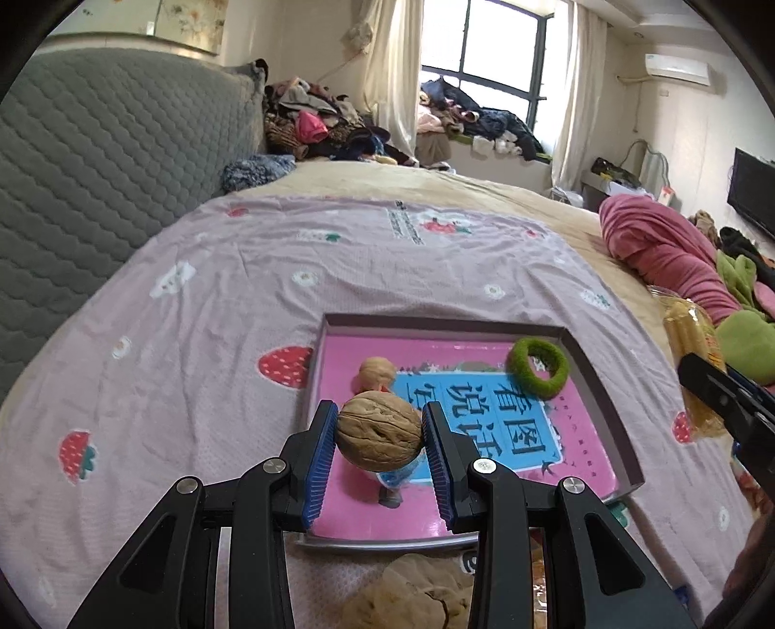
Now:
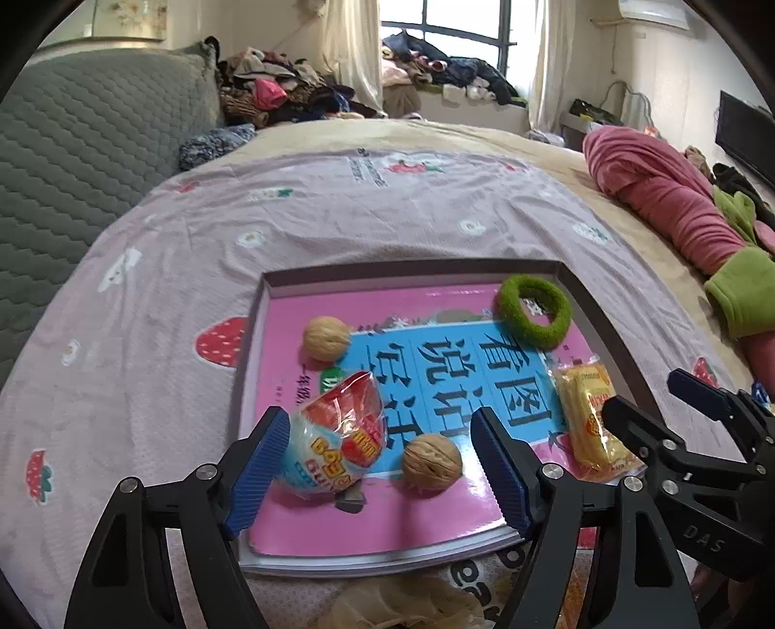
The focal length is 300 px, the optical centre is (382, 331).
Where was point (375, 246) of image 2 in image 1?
[415, 301]
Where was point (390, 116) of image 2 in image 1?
[422, 164]
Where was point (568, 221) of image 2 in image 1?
[576, 288]
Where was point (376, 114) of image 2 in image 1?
[408, 160]
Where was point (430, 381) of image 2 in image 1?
[454, 415]
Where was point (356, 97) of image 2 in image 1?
[391, 141]
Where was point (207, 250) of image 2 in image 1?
[263, 280]
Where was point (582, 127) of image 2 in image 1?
[601, 186]
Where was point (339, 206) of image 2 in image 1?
[382, 259]
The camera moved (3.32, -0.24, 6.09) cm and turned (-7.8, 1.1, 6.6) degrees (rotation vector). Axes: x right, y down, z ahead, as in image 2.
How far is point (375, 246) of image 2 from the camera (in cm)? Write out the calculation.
Match in image 1: (415, 301)
Lens distortion: small
Corrected for the turn = (415, 301) rotated by (7.8, -1.1, -6.6) degrees = (404, 256)
Shift in x = 404 - 375 = 29 px
Pixels from centre = 404 - 382 = 22 px
Depth = (focal length · move right - pixels from centre · move ahead) / shift = (300 · 3.32 - 22 · 6.09) / 29 = (996 - 133.98) / 29 = 862.02 / 29 = 29.7 cm
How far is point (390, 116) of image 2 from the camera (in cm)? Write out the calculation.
Match in image 1: (422, 164)
Lens distortion: too large to triangulate
Estimated depth ≈ 190.4 cm
